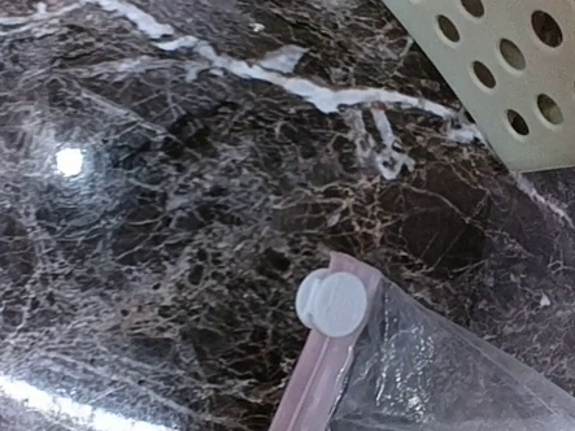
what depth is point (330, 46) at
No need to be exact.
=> 124 millimetres
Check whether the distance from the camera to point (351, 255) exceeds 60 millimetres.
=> yes
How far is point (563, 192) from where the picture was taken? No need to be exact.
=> 125 millimetres
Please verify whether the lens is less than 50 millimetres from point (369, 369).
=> no
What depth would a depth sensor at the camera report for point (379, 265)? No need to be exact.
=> 122 millimetres
